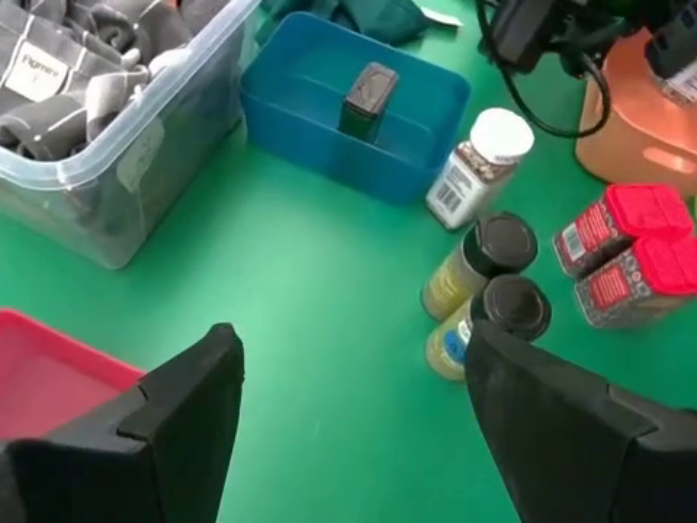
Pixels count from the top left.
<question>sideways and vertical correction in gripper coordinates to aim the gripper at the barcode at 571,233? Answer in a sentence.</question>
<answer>It's 22.2 cm right and 5.9 cm down in the gripper's frame.</answer>
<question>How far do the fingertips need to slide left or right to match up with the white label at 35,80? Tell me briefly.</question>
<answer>Something like 17.2 cm left.</answer>
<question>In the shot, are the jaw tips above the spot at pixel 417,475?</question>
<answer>Yes.</answer>
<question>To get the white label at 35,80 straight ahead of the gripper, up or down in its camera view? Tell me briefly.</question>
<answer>Should be up.</answer>
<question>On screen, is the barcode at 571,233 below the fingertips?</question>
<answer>No.</answer>
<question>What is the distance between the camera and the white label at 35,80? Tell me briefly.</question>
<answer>The depth is 27.4 cm.</answer>
